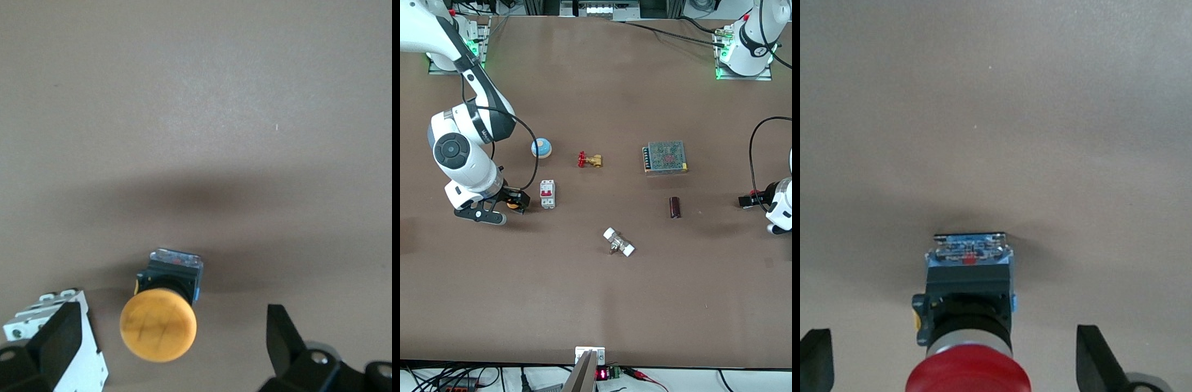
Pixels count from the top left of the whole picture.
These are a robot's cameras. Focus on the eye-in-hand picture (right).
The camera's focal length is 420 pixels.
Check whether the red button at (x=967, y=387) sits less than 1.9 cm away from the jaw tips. no
